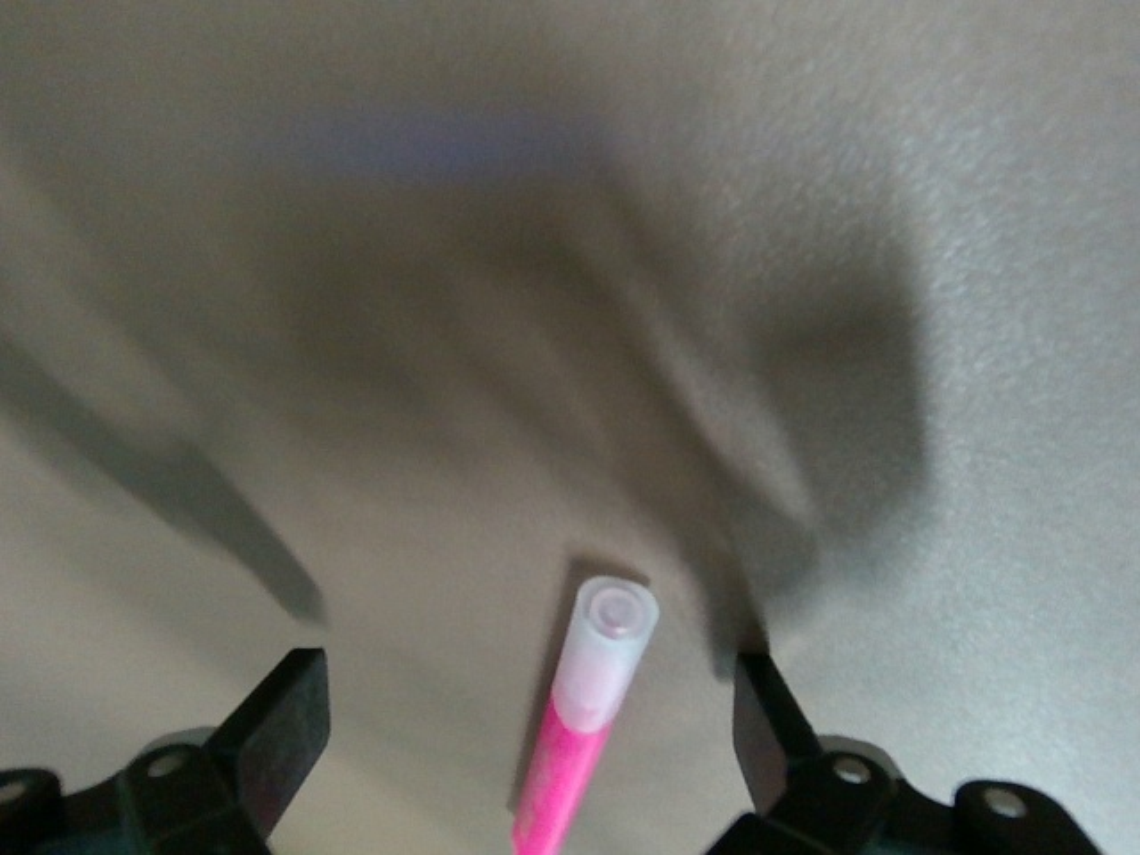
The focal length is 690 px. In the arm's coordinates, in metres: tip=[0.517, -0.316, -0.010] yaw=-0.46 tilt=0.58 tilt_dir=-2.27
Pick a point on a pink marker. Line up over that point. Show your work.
Pink marker: at (615, 610)
Going straight down, the gripper lands at: (531, 696)
Offset right in the picture ≈ 0.021 m
Offset up in the picture ≈ 0.046 m
Picture right, in the arm's axes = (cos(yaw), sin(yaw)) = (cos(-0.46), sin(-0.46)) = (0.896, -0.444)
Picture up, in the arm's axes = (-sin(yaw), cos(yaw)) = (0.444, 0.896)
Move = offset right × picture right + offset up × picture up = 0.021 × (0.896, -0.444) + 0.046 × (0.444, 0.896) = (0.039, 0.032) m
New position = tip + move = (0.517, -0.316) + (0.039, 0.032) = (0.556, -0.284) m
Length of the move = √(0.039² + 0.032²) = 0.050 m
Lined up to begin with (within 0.02 m)? 0.050 ≥ 0.02, so no
